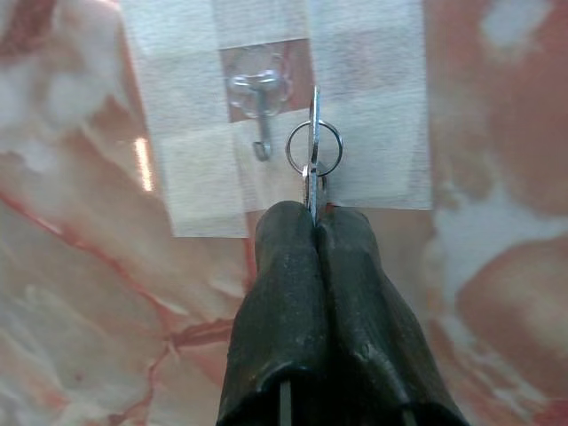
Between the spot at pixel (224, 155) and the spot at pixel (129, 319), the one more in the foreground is the spot at pixel (224, 155).
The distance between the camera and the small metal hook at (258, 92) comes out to 5in.
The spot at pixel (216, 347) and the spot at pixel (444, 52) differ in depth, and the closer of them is the spot at pixel (444, 52).
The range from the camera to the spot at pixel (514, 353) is 5in.
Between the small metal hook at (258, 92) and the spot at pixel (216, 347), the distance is 4in.
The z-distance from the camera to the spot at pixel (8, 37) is 5in.
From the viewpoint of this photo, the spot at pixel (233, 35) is 4in away.
